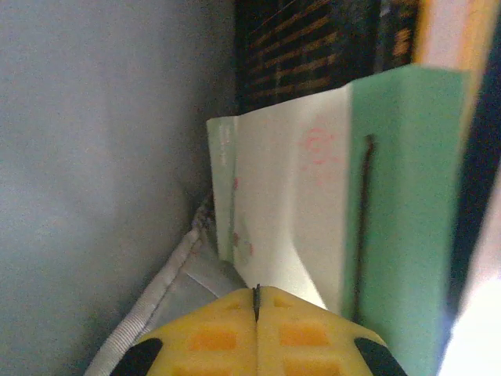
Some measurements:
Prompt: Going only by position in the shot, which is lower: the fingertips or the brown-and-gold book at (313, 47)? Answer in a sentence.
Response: The fingertips are lower in the shot.

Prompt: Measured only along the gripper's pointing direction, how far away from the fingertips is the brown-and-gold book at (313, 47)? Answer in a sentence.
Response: Ignoring sideways offset, the brown-and-gold book at (313, 47) is ahead of the fingertips along the gripper's axis by 7.0 cm.

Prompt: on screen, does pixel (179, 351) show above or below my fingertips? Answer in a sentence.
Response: Pixel (179, 351) appears below the fingertips in the shot.

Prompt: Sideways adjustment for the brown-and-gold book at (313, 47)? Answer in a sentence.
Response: Laterally, the brown-and-gold book at (313, 47) lies away from the gripper tips by 2.3 cm to the right.

